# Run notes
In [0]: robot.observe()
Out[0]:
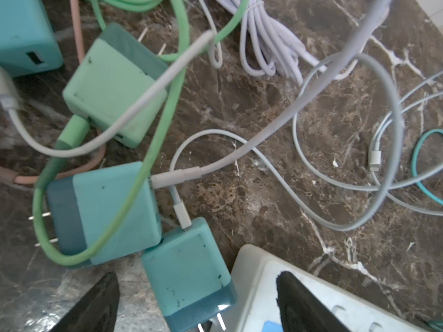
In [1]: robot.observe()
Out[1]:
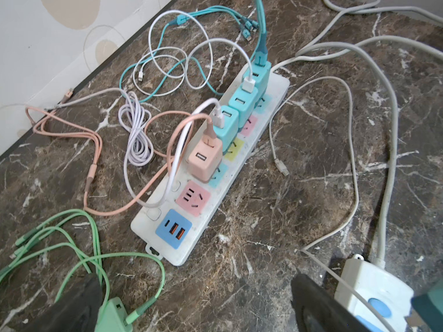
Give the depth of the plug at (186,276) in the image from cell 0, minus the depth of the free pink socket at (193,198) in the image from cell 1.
-144 millimetres
